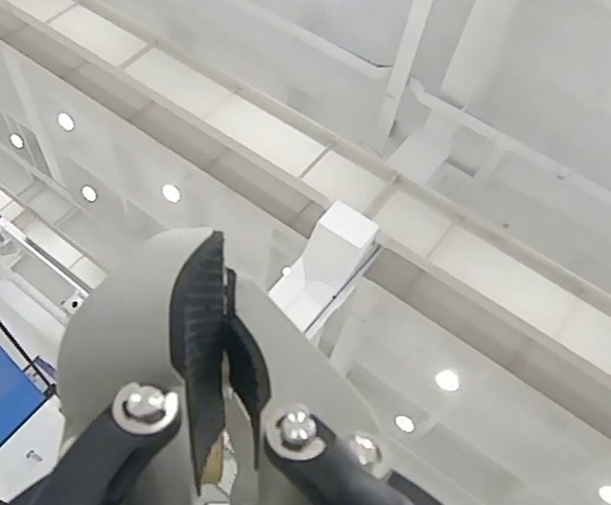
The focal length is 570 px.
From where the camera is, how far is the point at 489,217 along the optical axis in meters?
4.770

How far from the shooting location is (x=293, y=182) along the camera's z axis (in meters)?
4.877

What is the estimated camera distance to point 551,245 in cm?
470.9

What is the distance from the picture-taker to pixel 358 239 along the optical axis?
389.6 centimetres

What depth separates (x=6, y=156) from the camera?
7.193 m

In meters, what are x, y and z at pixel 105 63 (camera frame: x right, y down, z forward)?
(-1.952, -1.857, 5.439)

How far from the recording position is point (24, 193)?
7.147 m

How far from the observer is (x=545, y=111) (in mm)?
4132

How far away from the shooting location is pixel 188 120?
5.241 m

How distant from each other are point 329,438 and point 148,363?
3.5 cm

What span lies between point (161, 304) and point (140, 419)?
2.4 cm

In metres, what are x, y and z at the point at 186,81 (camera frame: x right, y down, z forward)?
(-1.141, -1.637, 5.394)

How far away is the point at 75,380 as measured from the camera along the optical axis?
10.4 centimetres

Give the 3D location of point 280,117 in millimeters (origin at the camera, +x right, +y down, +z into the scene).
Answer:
(-232, -1219, 5210)
